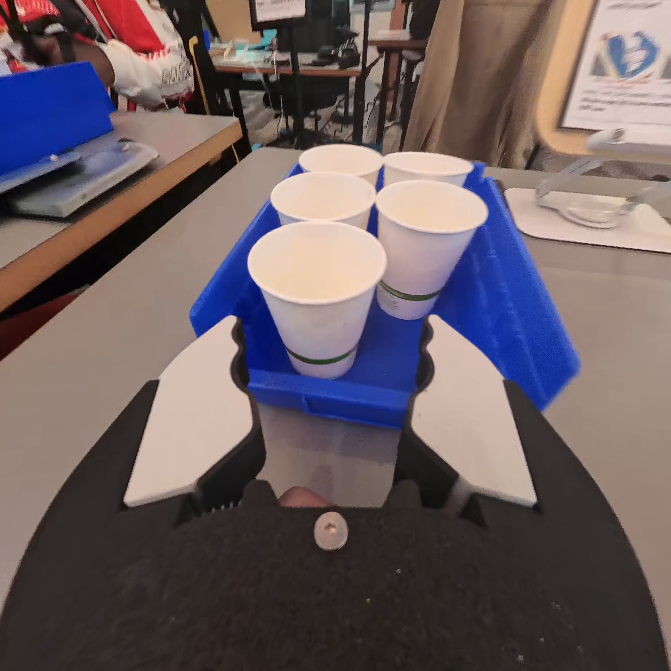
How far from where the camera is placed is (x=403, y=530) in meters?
0.049

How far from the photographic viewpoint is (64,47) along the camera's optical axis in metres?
0.576

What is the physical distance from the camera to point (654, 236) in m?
0.405

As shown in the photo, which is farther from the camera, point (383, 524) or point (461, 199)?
point (461, 199)

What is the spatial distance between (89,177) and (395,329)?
453 millimetres

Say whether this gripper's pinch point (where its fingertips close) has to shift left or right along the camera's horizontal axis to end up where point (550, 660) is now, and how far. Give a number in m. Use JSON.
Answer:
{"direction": "right", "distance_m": 0.029}

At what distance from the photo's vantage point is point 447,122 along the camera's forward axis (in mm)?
1483

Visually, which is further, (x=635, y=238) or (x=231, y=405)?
(x=635, y=238)

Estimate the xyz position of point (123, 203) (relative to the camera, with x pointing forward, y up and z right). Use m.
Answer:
(0.388, 0.181, -0.291)

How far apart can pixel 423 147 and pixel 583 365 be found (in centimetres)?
158.9

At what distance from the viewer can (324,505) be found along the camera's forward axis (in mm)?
188

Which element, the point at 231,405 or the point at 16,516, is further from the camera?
the point at 16,516

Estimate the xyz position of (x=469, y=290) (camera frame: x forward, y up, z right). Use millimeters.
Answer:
(276, 44, 132)

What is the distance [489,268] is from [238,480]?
0.258 meters

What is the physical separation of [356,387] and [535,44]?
1833mm

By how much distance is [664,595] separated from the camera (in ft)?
0.534

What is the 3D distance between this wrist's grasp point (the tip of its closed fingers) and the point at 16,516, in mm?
248

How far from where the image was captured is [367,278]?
188 mm

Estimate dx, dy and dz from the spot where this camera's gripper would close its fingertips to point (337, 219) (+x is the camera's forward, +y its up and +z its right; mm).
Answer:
(72, 79, 3)

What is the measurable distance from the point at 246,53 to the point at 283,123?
89.7 centimetres

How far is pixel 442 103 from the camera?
1.328 metres

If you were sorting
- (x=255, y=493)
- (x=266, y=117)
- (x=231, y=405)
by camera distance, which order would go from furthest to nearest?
1. (x=266, y=117)
2. (x=231, y=405)
3. (x=255, y=493)

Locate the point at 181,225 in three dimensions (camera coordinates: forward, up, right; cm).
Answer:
(42.3, 16.5, -23.2)

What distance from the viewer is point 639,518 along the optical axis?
7.36 inches

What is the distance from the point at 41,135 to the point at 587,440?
80.8cm

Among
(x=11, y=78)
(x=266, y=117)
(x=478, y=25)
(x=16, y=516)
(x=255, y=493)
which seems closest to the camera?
(x=255, y=493)

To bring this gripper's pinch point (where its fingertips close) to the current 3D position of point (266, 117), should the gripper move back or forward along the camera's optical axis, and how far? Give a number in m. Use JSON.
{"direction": "forward", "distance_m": 3.207}
